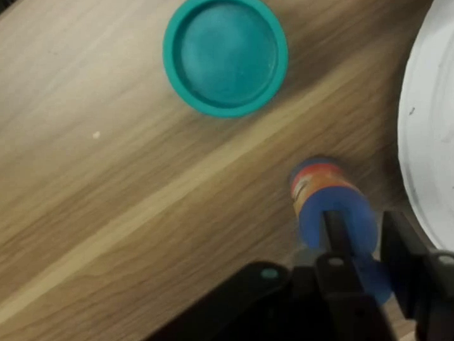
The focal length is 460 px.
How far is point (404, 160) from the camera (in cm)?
23.4
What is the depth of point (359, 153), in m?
0.256
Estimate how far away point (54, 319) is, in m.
0.291
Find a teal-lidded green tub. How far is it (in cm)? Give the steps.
Position in the image: (225, 52)
Opposite edges: (179, 7), (270, 98)
Size in pixels = sqrt((270 - 179)^2 + (98 - 7)^2) = 129 px
Physical size: about 5.0 cm
Depth = focal length * physical size / size in pixels = 460 * 5.0 / 129 = 17.8 cm
